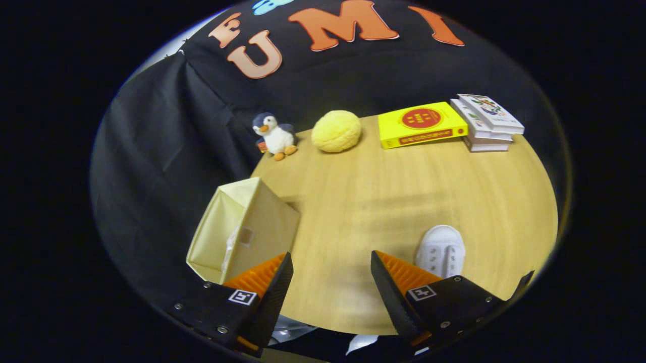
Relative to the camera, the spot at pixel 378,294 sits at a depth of 9.0 in.
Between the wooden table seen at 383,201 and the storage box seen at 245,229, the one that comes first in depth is the storage box.
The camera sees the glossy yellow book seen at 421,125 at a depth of 14.9 in.
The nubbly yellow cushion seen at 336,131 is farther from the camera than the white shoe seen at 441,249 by 9.7 in.
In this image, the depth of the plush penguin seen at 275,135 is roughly 23.1 in.
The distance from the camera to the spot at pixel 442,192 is 11.8 in.
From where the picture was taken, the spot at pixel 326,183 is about 18.2 in away.
